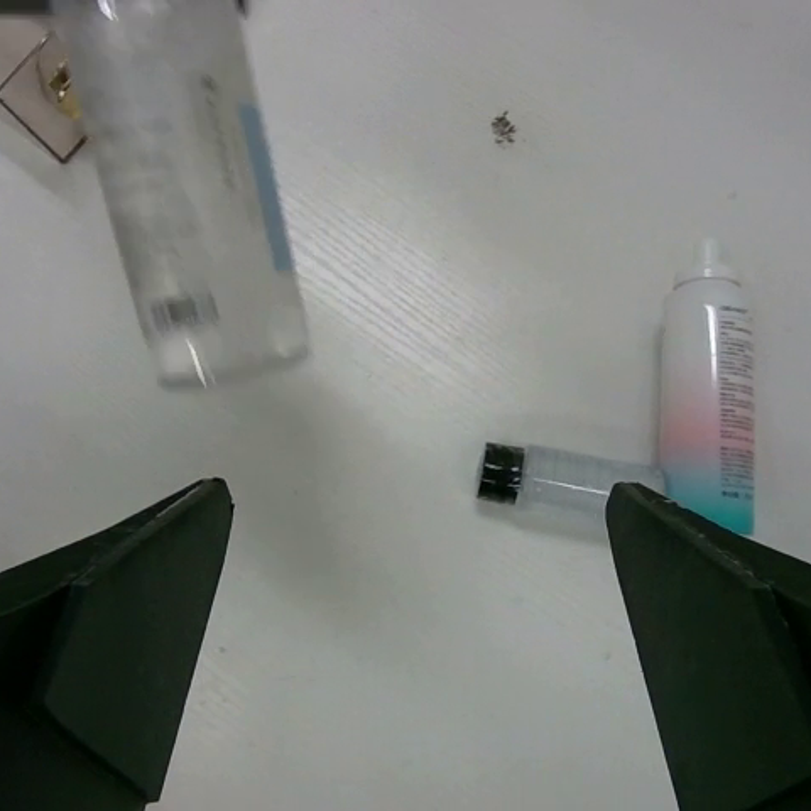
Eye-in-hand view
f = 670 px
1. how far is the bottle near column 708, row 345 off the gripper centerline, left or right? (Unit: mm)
143 mm right or so.
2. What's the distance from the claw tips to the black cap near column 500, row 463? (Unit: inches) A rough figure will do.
The gap is 7 in.
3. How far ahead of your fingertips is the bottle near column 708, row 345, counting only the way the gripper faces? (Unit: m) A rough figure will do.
Roughly 0.15 m.
